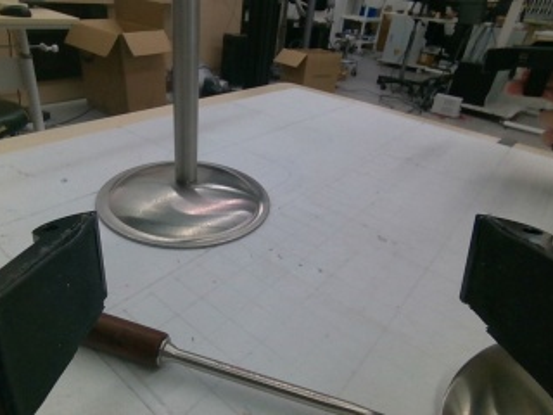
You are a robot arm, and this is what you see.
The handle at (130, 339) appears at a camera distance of 0.176 metres.
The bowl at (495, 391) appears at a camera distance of 0.183 metres.
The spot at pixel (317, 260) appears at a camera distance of 0.277 metres.
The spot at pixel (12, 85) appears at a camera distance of 1.702 metres.
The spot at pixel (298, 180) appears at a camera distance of 0.387 metres.
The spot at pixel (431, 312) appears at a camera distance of 0.247 metres.
